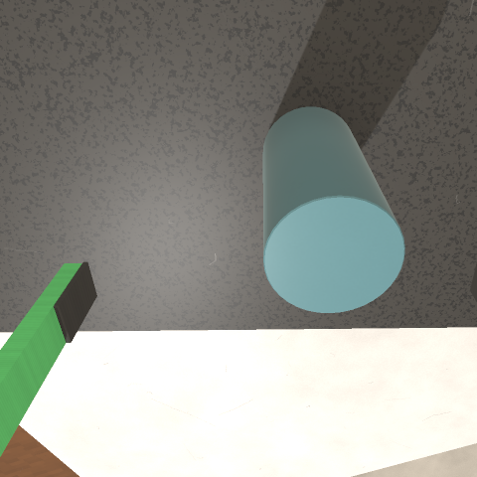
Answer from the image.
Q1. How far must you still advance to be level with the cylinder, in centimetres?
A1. approximately 1 cm

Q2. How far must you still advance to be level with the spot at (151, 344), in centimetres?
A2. approximately 10 cm

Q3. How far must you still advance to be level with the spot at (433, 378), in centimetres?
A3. approximately 11 cm

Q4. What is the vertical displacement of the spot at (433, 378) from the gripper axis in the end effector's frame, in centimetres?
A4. 16 cm down

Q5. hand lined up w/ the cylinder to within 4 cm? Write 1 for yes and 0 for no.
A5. 1

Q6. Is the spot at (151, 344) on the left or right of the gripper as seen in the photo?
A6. left

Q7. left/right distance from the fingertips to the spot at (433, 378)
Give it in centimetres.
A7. 10 cm right

